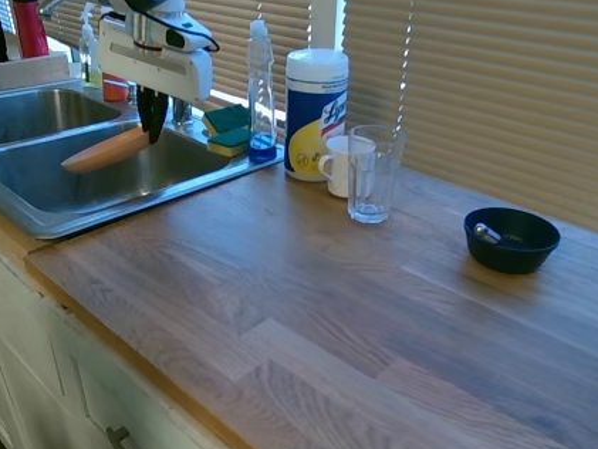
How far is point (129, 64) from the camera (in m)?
0.878
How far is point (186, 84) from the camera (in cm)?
84.8
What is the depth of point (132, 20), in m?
0.808
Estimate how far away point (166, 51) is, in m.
0.824
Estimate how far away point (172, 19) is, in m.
0.807
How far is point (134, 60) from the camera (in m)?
0.871
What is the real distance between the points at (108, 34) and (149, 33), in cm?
10.1
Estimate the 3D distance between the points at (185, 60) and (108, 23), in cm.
15.4
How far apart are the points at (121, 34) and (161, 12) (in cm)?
9.8
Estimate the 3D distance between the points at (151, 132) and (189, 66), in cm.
15.1
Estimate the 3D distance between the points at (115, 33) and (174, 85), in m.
0.122
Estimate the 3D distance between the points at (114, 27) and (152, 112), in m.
0.137
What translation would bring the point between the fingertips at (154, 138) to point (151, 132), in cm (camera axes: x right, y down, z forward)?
-0.1, -0.6, -1.7
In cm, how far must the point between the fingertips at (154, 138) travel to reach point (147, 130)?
2.1
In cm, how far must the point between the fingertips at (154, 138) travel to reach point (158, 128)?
2.4
